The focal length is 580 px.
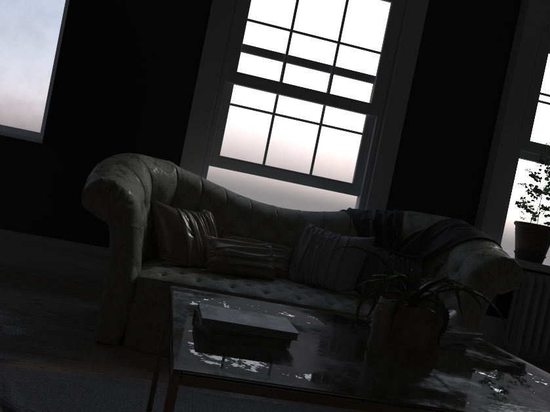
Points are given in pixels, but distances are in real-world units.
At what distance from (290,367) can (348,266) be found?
8.42ft

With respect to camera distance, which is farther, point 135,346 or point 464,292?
point 464,292

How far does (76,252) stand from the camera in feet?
15.8

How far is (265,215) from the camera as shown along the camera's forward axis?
176 inches

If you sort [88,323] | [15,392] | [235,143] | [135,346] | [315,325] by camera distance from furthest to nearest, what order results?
[235,143], [88,323], [135,346], [15,392], [315,325]

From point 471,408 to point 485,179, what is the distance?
4203 millimetres

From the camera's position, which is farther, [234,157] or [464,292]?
[234,157]

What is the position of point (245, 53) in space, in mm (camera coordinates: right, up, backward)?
(-250, 1294, -4929)

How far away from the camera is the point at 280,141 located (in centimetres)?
507

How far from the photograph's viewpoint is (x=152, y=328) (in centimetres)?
334

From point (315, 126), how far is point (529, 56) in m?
2.07

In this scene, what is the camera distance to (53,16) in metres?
5.04

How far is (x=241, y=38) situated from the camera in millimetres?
4896

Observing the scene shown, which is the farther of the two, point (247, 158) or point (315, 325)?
point (247, 158)

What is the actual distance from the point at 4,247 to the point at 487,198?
421 cm

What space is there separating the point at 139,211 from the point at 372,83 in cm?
265

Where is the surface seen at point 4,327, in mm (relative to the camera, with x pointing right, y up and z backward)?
(-1523, -686, -3233)

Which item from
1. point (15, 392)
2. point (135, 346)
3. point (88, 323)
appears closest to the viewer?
point (15, 392)

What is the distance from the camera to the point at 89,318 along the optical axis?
3.80m

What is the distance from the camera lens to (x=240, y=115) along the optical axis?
500cm

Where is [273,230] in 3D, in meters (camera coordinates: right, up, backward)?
(-0.02, -0.18, -4.42)

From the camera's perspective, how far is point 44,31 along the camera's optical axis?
16.5 ft

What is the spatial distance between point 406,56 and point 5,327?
12.6ft
